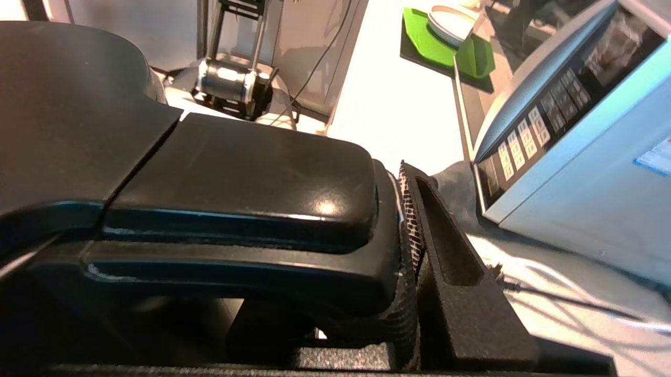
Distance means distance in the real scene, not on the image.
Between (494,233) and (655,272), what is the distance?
0.24m

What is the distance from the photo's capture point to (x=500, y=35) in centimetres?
54.5

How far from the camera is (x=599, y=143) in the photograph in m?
0.34

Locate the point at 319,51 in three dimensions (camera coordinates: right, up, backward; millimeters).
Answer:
(-81, 585, -1420)

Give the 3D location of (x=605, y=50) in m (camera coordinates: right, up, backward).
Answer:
(0.259, 0.135, -0.325)

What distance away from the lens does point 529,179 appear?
0.38m

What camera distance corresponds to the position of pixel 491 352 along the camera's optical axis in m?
0.06

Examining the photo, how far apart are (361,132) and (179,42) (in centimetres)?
129.8

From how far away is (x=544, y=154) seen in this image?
359 millimetres

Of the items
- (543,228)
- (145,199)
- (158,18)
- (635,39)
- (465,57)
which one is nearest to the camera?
(145,199)

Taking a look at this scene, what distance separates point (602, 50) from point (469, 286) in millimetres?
378

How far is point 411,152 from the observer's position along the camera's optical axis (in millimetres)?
515

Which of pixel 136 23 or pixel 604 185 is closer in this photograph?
pixel 604 185

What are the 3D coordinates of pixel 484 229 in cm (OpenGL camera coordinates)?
(19.1, -5.2, -44.3)

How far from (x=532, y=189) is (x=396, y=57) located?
0.42 meters

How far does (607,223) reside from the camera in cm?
40.8

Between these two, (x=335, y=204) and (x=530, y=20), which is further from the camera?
(x=530, y=20)

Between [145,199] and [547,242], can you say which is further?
[547,242]

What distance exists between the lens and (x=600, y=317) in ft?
1.38

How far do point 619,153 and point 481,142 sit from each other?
161 millimetres

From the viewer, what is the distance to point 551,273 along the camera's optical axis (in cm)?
40.8

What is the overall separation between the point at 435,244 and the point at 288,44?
1504 mm

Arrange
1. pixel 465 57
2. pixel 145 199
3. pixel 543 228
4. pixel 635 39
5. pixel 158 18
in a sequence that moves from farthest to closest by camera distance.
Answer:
pixel 158 18
pixel 465 57
pixel 543 228
pixel 635 39
pixel 145 199
